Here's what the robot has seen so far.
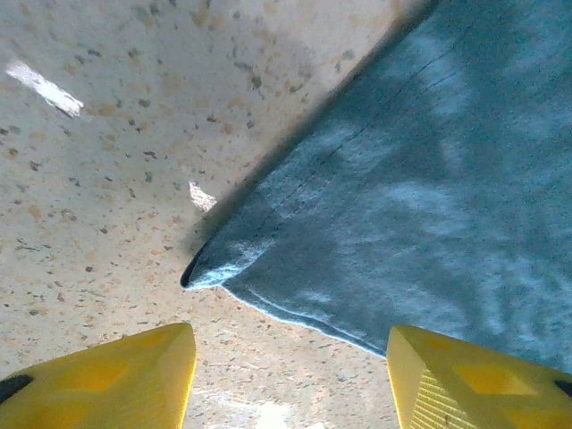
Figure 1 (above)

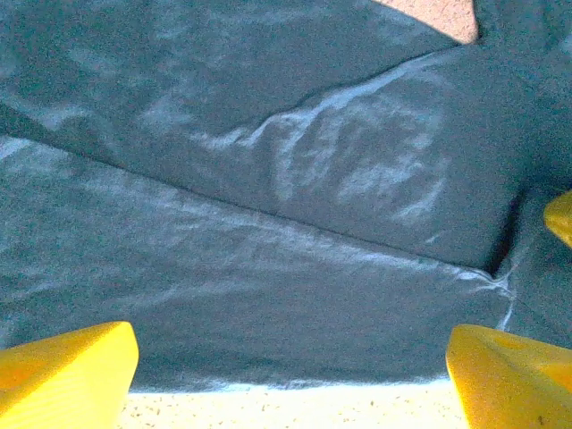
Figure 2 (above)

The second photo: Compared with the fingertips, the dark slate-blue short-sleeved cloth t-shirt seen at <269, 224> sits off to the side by 1.6 cm to the left.
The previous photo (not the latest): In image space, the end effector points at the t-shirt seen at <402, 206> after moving up.
